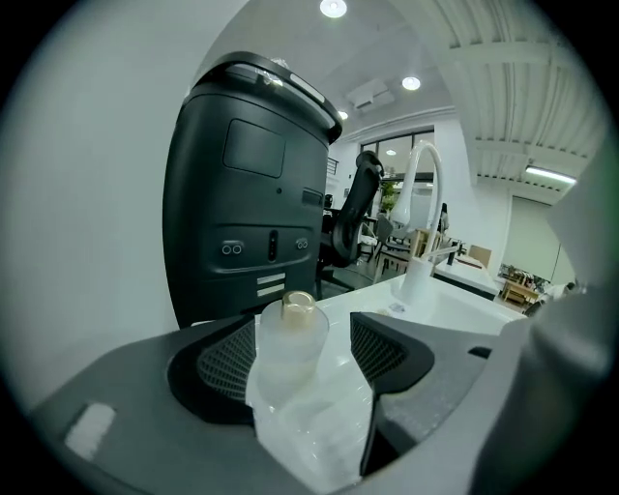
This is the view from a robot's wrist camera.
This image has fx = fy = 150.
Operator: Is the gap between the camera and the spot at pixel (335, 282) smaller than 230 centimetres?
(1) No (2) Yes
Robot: (2)
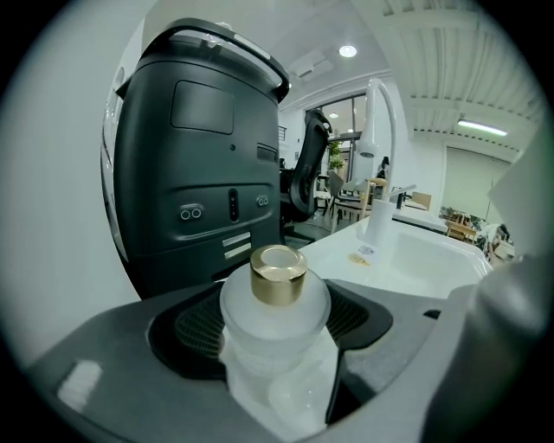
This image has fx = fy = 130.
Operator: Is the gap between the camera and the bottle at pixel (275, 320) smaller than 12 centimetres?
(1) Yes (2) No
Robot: (1)
